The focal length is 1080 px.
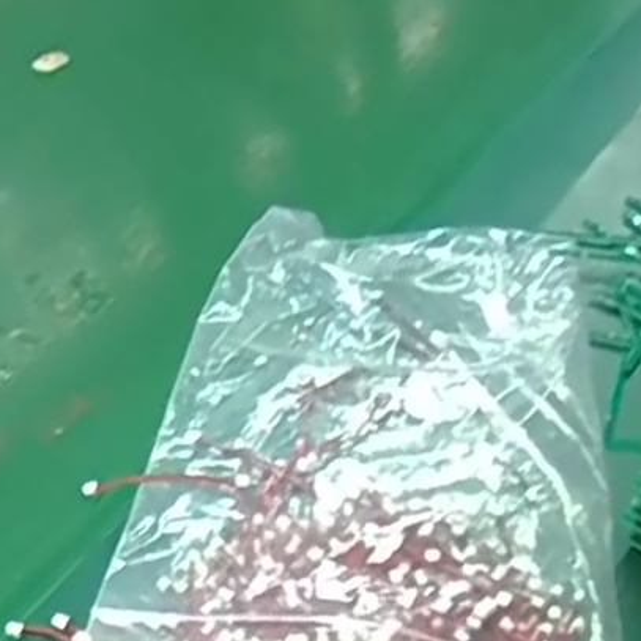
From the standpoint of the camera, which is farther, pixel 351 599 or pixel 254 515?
pixel 254 515

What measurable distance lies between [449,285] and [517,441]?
9.0 cm

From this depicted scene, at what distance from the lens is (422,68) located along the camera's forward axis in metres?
1.20

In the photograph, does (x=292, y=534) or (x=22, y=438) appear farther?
(x=22, y=438)

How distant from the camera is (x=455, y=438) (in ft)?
1.38

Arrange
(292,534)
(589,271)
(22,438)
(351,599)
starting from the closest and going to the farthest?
1. (351,599)
2. (292,534)
3. (22,438)
4. (589,271)

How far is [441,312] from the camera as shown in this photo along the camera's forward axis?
1.525ft

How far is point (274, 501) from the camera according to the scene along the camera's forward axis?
0.38m

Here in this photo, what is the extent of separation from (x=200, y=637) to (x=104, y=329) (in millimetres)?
176

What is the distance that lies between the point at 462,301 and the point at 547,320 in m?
0.04

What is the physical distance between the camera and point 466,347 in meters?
0.46

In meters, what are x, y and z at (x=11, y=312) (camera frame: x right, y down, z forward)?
(-0.131, -0.002, 0.484)

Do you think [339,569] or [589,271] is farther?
[589,271]

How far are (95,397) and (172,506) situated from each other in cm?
8.5

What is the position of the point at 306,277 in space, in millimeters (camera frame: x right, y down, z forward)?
(-5, -17, 470)

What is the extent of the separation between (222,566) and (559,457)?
0.455ft

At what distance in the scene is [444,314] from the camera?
0.47 metres

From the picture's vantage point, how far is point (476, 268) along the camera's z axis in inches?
19.46

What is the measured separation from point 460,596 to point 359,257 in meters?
0.20

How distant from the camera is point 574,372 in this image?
0.45m

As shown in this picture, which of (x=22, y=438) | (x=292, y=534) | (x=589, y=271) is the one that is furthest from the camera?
(x=589, y=271)

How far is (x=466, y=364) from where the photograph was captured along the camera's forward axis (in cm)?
45.0

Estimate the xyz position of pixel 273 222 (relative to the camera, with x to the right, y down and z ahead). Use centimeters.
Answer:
(-2.0, -4.2, 49.5)
